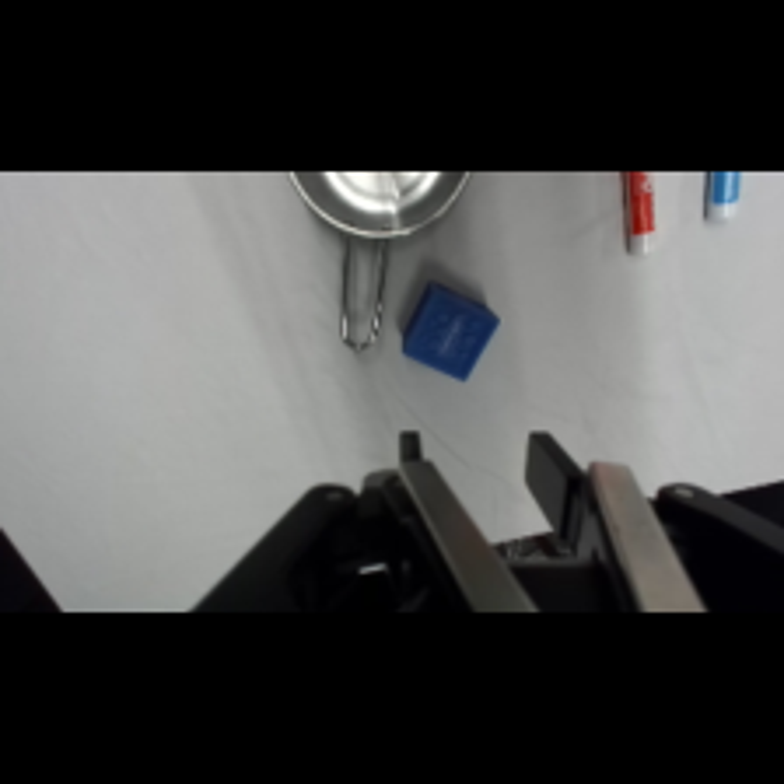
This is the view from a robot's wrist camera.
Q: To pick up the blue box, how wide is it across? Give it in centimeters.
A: 5.9
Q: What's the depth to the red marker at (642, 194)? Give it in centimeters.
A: 31.9
